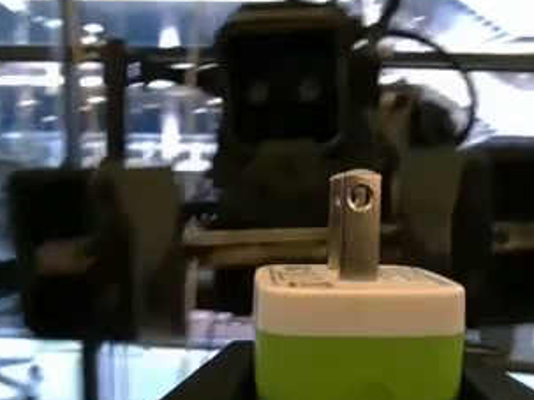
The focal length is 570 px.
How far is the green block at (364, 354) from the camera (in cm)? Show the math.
Actual span ≈ 3.1 cm
Opposite edges: (254, 354), (462, 354)
Span in the image = 462 - 254 = 208 px
Distance = focal length · actual span / span in the image = 570 · 3.1 / 208 = 8.5 cm
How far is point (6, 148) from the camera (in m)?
3.243
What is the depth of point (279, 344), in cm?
8.2
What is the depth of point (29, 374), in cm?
284.6
